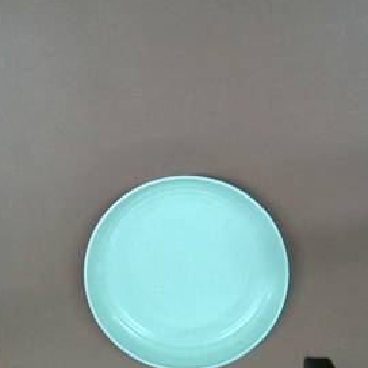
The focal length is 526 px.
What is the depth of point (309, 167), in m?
0.513
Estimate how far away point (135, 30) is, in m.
0.496
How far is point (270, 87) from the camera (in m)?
0.502
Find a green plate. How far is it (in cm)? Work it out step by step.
Pixel: (187, 271)
Edges: (84, 273), (288, 273)
Size in pixels = 288 - 84 = 204 px
Actual size ≈ 19.9 cm
Depth = focal length · actual size / size in pixels = 526 · 19.9 / 204 = 51.3 cm
